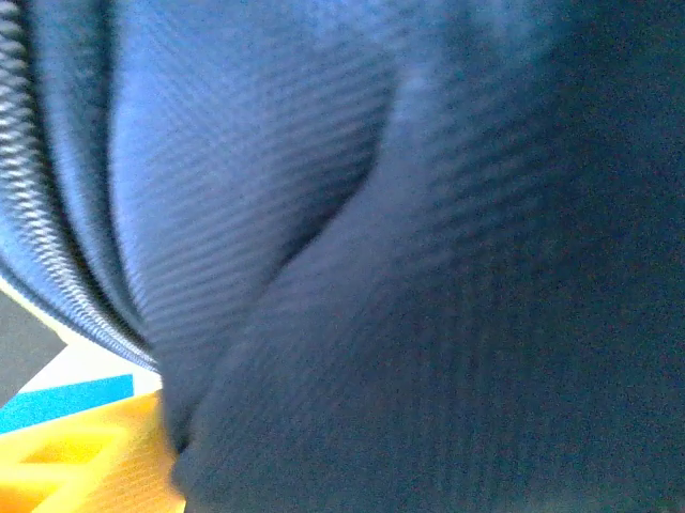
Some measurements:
1. the depth at the spot at pixel (81,448), in centimeters? Roughly is fine.
7 cm
2. Which is more close to camera, the spot at pixel (69,399) or the spot at pixel (58,452)?
the spot at pixel (58,452)
3. Tell which is farther away: the spot at pixel (119,459) or the spot at pixel (74,374).
the spot at pixel (74,374)
4. Kindly provide the distance between the spot at pixel (69,399) and the spot at pixel (119,459). Give it in centimeters. Roughly is fine.
68 cm
